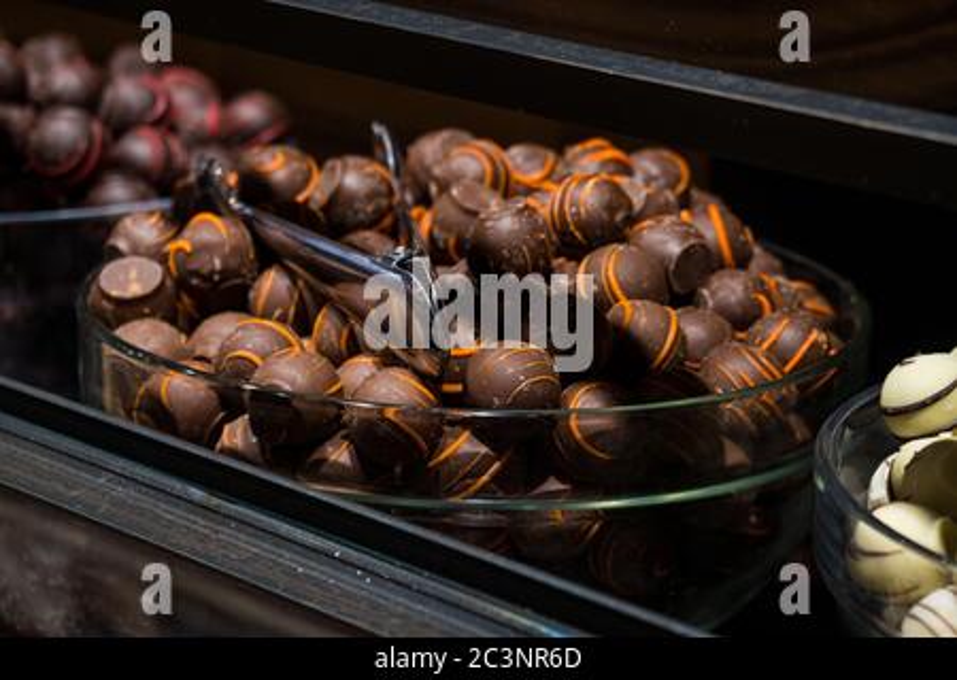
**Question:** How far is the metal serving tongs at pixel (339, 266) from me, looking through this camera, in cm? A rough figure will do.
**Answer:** About 76 cm.

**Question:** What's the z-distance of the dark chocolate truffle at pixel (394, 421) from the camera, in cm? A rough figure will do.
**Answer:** Approximately 72 cm.

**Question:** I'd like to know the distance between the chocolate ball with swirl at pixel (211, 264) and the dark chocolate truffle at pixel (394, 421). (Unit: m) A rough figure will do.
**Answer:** About 0.12 m apart.

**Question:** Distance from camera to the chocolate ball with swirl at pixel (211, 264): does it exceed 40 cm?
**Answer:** yes

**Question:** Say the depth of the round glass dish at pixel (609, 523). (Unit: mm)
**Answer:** Estimated at 715 mm.

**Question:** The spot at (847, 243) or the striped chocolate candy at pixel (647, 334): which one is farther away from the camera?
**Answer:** the spot at (847, 243)

